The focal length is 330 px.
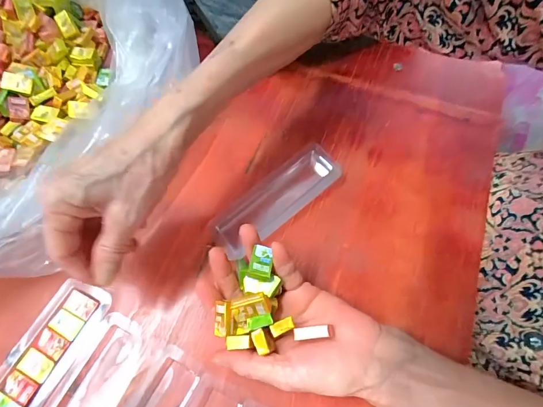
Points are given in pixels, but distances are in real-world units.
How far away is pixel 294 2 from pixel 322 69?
176 millimetres

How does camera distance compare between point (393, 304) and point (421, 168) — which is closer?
point (393, 304)

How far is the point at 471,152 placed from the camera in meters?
0.349

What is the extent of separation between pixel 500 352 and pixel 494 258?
0.080 m

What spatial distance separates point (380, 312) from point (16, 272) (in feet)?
0.985

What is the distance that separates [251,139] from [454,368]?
26.5 cm

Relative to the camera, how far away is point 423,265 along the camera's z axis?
0.985 ft

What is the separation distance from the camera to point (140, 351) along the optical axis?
27.0 centimetres

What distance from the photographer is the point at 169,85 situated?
0.323m

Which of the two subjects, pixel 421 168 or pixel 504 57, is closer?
pixel 504 57

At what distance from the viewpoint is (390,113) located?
369 mm

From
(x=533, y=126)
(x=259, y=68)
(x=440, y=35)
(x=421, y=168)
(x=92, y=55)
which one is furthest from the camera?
(x=533, y=126)

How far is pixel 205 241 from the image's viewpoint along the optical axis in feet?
1.015

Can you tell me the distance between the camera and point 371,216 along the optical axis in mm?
317

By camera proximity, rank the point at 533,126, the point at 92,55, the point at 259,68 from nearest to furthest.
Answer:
the point at 259,68 → the point at 92,55 → the point at 533,126

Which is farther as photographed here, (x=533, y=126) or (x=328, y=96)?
(x=533, y=126)

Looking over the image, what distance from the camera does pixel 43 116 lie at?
329 millimetres

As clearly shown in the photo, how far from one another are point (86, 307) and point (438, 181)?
0.345 metres

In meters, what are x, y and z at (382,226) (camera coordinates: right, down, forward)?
(0.103, 0.021, 0.312)

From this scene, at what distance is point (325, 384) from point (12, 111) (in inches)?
14.50

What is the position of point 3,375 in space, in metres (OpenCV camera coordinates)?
(-0.208, 0.133, 0.259)

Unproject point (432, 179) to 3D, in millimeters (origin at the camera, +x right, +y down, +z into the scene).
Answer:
(162, -25, 337)

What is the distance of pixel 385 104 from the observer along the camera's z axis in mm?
374
